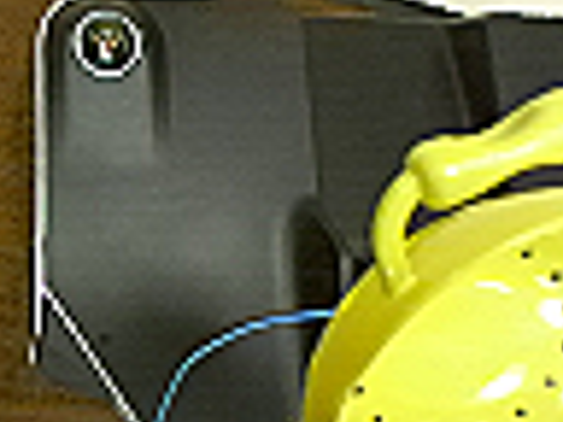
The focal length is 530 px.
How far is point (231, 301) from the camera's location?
1.408ft

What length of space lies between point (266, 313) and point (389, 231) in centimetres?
31.6

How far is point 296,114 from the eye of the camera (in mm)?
477

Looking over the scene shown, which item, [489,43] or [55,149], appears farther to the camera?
[489,43]

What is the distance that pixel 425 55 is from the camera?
1.897 ft

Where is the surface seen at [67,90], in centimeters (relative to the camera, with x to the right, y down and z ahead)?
(-17.6, -9.9, 41.8)

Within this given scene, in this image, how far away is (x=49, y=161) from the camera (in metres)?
0.409

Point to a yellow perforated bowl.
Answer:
[513,337]

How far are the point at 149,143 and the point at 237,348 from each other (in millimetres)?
182

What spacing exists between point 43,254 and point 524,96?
1.542 feet

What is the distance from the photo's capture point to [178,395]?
39.7cm

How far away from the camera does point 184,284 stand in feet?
1.383

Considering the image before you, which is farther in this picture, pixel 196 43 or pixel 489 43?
pixel 489 43

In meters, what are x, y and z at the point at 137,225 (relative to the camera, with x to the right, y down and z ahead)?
(-0.117, 0.012, 0.420)

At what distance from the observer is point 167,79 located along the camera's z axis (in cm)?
44.7

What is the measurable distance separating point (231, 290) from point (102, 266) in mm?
105

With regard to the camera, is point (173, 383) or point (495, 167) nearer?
point (495, 167)

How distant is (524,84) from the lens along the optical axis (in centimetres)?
56.1
